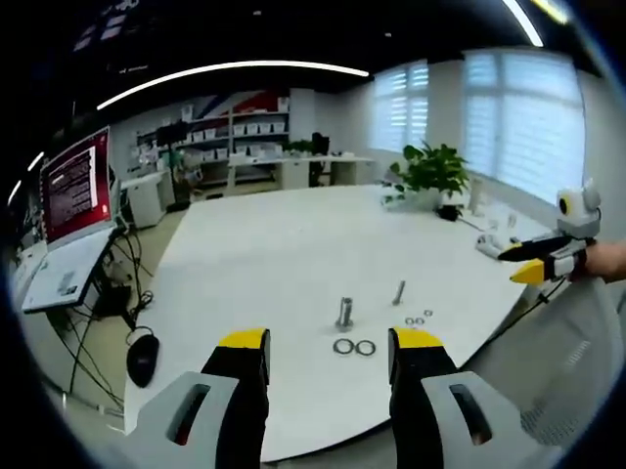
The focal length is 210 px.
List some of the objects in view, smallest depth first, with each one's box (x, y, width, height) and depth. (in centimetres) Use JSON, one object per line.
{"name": "metal bolt", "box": [335, 297, 18, 35], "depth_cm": 34.1}
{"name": "green potted plant", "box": [382, 143, 87, 66], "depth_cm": 85.9}
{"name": "white cabinet", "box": [279, 161, 30, 29], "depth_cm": 303.8}
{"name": "white storage bin", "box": [181, 105, 13, 17], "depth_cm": 377.3}
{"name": "white storage bin", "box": [233, 124, 13, 13], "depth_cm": 450.0}
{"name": "white storage bin", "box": [216, 149, 12, 11], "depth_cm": 457.2}
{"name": "white storage bin", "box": [278, 97, 12, 15], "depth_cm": 461.1}
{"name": "white storage bin", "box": [249, 145, 12, 12], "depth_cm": 486.5}

